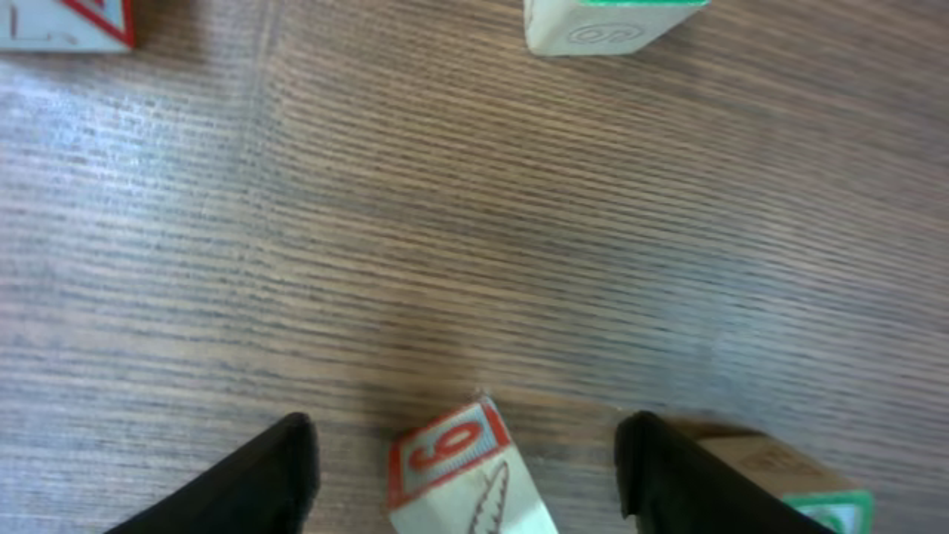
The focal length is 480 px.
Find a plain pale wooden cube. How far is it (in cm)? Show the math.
Position in the image: (571, 27)
Edges: (525, 28), (670, 28)
Span in the image = 670 - 525 = 145 px
True span ~ 3.4 cm
Distance from the camera = focal length * true span / span in the image = 480 * 3.4 / 145 = 11.3 cm
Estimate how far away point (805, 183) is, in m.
0.142
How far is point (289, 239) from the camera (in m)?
0.118
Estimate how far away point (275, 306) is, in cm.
11.8
